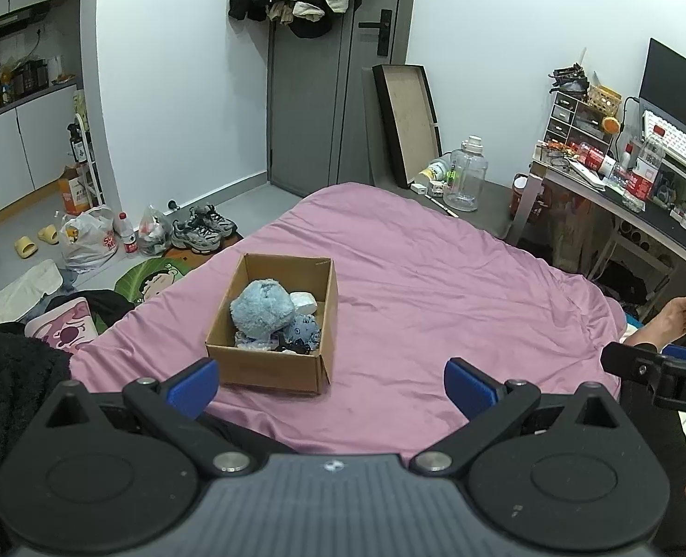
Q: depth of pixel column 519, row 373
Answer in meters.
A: 0.516 m
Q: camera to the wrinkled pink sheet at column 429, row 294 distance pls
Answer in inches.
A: 25.7 in
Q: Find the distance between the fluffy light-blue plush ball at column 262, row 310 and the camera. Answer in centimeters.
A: 46.8 cm
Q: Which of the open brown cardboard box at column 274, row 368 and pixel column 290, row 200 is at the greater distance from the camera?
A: pixel column 290, row 200
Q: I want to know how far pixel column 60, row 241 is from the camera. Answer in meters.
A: 1.094 m
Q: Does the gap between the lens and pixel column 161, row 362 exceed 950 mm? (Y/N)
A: N
